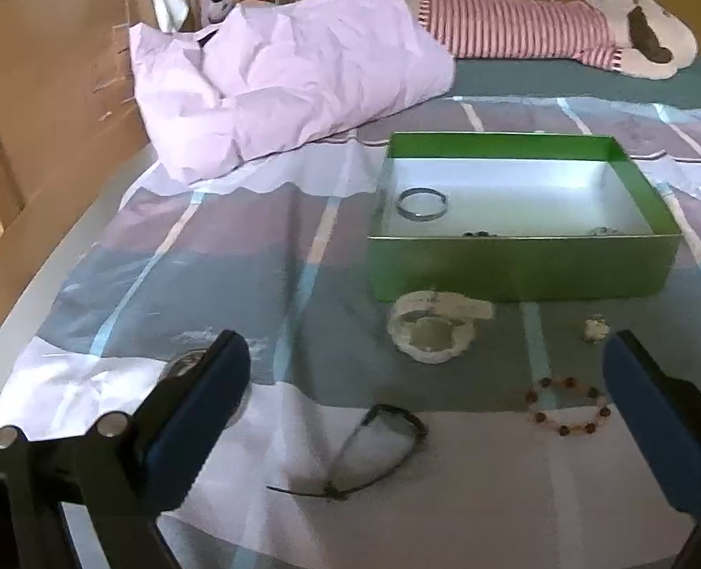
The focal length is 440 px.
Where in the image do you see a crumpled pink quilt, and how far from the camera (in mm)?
(281, 77), 600 mm

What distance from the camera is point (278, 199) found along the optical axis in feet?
1.700

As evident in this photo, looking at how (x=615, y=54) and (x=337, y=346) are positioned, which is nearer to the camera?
(x=337, y=346)

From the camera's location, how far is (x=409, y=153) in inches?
19.46

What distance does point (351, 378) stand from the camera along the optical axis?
1.095 feet

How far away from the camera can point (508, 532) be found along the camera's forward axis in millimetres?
230

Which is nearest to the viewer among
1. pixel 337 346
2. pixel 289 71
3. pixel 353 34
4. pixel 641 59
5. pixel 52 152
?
pixel 337 346

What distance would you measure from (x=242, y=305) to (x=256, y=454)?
0.498 feet

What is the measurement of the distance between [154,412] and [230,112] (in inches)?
21.39

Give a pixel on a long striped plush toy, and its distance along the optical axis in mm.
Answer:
[568,31], 853 mm

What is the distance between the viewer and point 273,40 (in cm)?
60.9

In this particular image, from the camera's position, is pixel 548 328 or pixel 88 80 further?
pixel 88 80

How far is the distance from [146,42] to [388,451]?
2.088 ft

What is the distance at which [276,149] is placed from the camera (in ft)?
1.956

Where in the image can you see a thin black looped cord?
(378, 447)

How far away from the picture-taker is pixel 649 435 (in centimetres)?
7.6

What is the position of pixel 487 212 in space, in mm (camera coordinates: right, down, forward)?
(151, -78, 467)

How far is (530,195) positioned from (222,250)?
36.0 cm

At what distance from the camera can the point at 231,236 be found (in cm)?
48.2

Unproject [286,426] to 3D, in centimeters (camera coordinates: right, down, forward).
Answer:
(-4.7, 10.2, 30.2)
